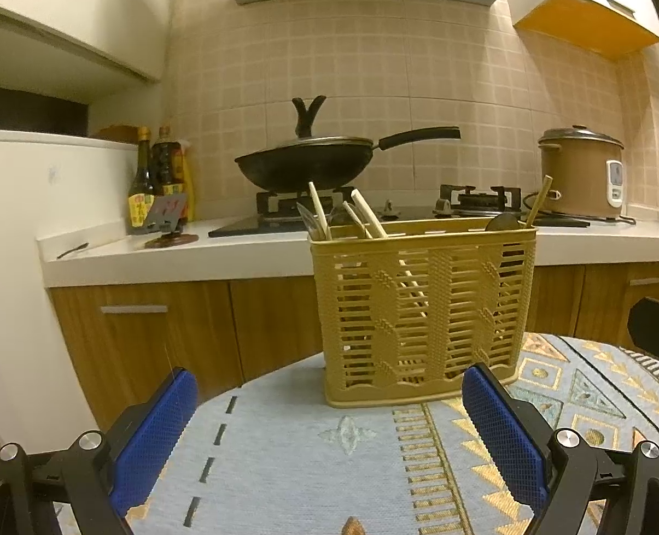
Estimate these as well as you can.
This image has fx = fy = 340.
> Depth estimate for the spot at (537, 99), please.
0.917 metres
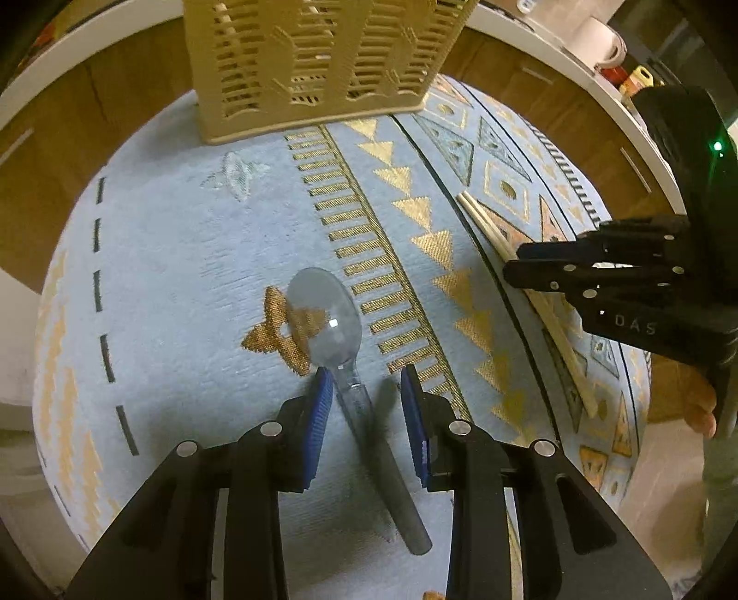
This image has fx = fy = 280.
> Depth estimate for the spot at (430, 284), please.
0.157 metres
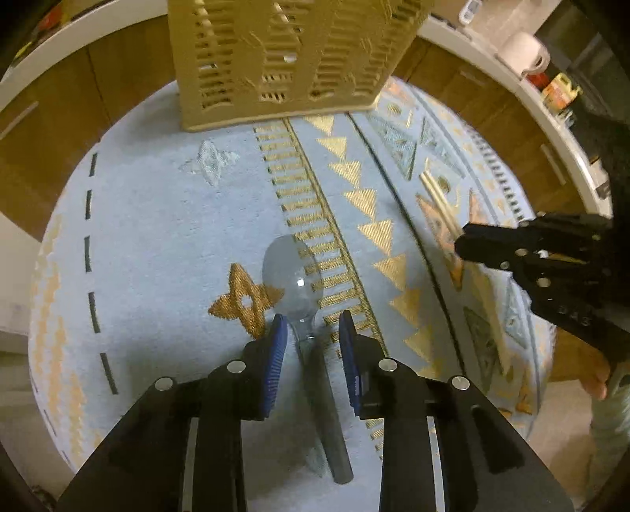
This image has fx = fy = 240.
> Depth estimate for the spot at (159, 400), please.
0.058 metres
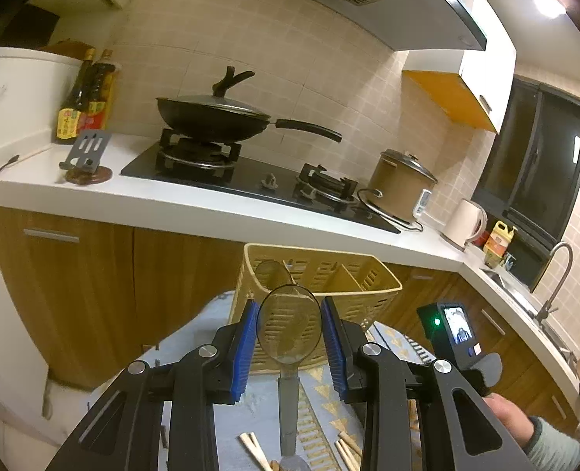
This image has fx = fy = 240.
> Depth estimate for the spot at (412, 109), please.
1.021 metres
